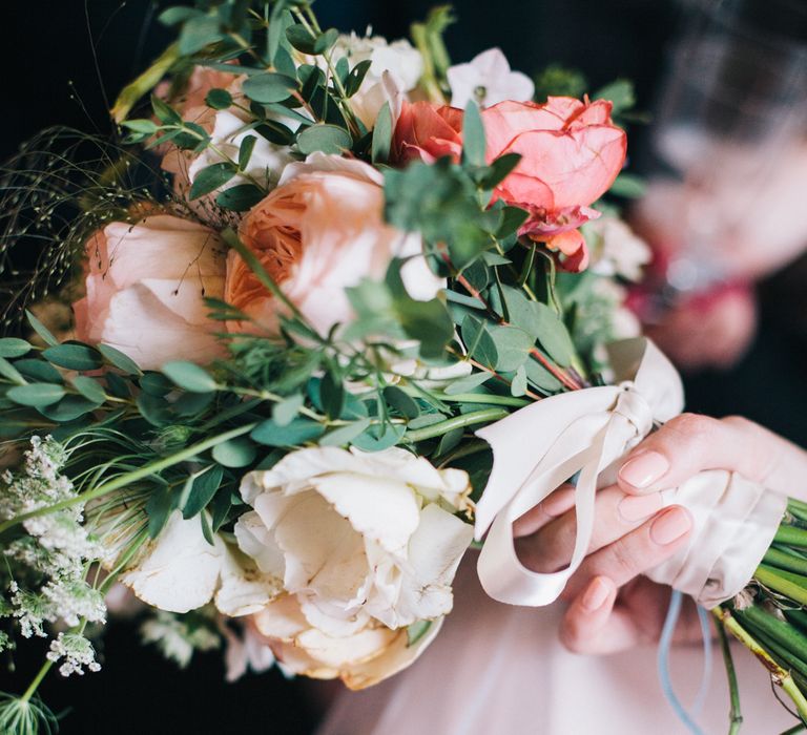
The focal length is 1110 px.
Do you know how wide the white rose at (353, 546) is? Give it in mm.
About 65mm.
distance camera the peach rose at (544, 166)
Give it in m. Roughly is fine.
I'd say 0.33m.
